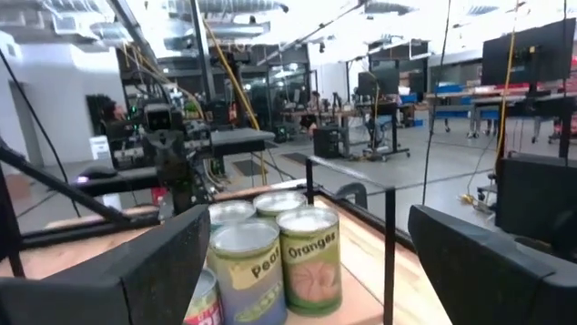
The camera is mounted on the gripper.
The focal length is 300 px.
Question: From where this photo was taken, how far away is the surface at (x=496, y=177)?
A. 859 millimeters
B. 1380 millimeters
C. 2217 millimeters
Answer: C. 2217 millimeters

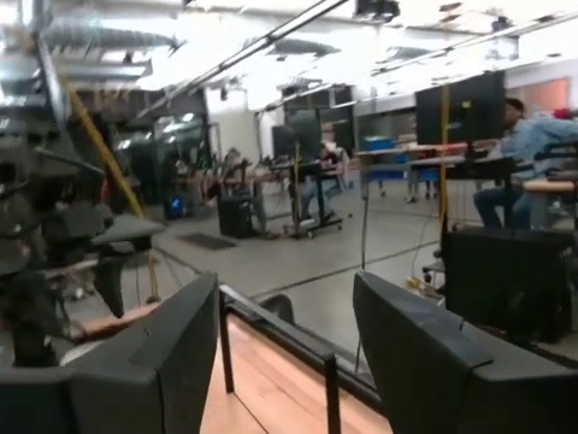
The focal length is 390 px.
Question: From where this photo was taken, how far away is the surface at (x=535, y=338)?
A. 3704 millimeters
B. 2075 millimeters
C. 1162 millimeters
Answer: B. 2075 millimeters

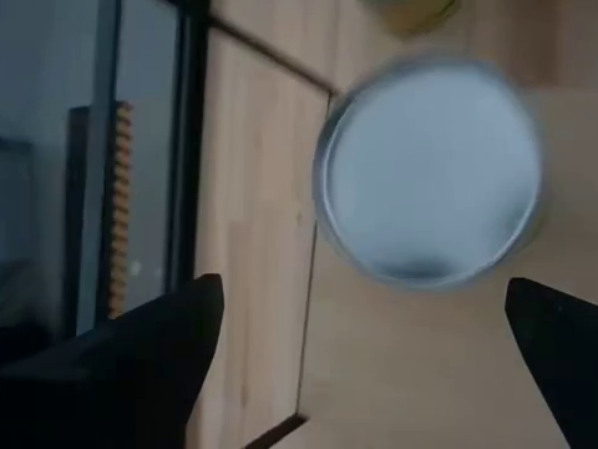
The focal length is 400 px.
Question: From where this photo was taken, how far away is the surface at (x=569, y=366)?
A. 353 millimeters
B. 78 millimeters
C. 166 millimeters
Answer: B. 78 millimeters

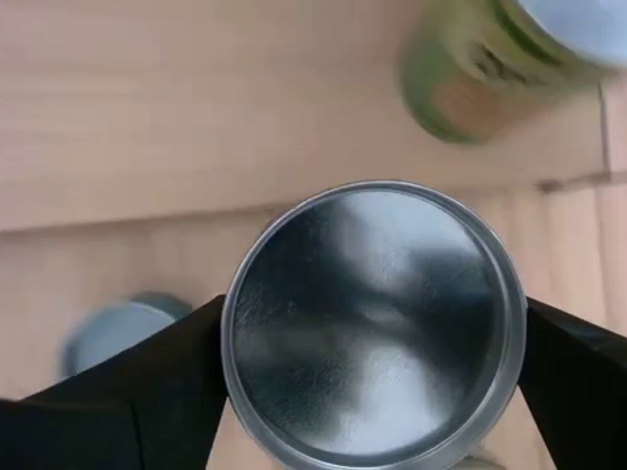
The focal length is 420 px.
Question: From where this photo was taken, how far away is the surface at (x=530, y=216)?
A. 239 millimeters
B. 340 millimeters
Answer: A. 239 millimeters

